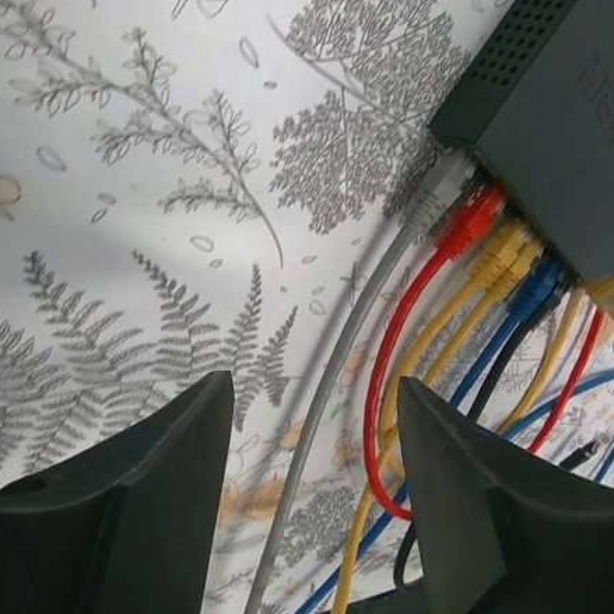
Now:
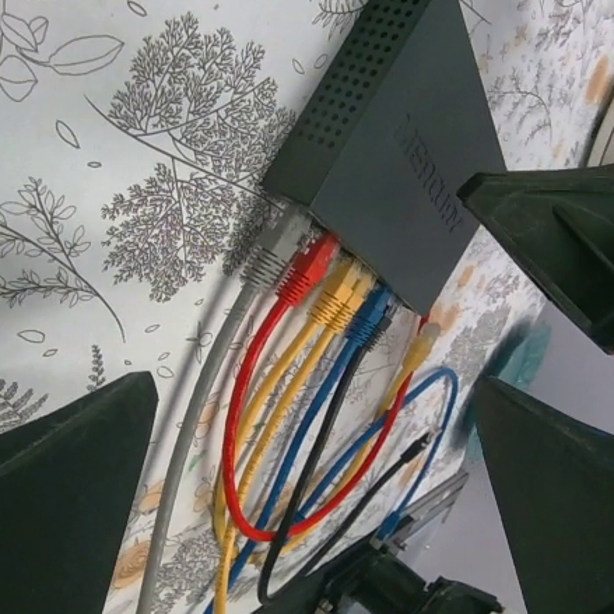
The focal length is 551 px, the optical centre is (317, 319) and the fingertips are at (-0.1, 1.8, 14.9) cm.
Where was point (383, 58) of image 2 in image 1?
out of view
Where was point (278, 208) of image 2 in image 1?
[444, 154]
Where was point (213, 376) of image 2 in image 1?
[360, 322]
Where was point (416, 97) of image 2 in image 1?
[608, 34]
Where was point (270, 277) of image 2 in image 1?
[429, 221]
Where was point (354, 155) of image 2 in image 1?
[530, 95]
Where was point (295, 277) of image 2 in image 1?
[456, 229]
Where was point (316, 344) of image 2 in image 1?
[474, 311]
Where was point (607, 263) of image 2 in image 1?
out of view
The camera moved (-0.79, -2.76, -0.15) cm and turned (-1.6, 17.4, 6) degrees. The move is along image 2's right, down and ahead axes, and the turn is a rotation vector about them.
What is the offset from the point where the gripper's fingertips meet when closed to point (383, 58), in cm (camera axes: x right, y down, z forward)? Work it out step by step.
Same point in image 1: out of view, so can't triangulate
Estimated depth ≈ 19.4 cm
Right of the camera = (x − centre x) × depth / focal length = (383 − 317) × 19.4 / 551 = 2.3 cm
Down from the camera = (y − centre y) × depth / focal length = (58 − 319) × 19.4 / 551 = -9.2 cm
Offset = (right, down, depth) − fingertips = (2.3, -9.2, 19.4) − (-0.1, 1.8, 14.9) = (2.4, -11.0, 4.5) cm
Between the fingers? no
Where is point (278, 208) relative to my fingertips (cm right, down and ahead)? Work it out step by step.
Same point in image 1: (444, 154)
Lens distortion: small
Corrected for the turn = (444, 154) rotated by (1.6, -17.4, -6) degrees = (257, 137)
Shift in y = 137 − 208 = -71 px
Pixels from centre = 137 − 319 = -182 px
Depth = (focal length × move down − pixels from centre × move ahead) / shift = (551 × (-2.76) − (-182) × (-0.15)) / (-71) = (-1520.76 − 27.3) / (-71) = -1548.06 / (-71) = 21.8 cm
Right of the camera = (x − centre x) × depth / focal length = (278 − 317) × 21.8 / 551 = -1.5 cm
Down from the camera = (y − centre y) × depth / focal length = (208 − 319) × 21.8 / 551 = -4.4 cm
Offset = (right, down, depth) − fingertips = (-1.5, -4.4, 21.8) − (-0.1, 1.8, 14.9) = (-1.4, -6.2, 6.9) cm
Between the fingers? no
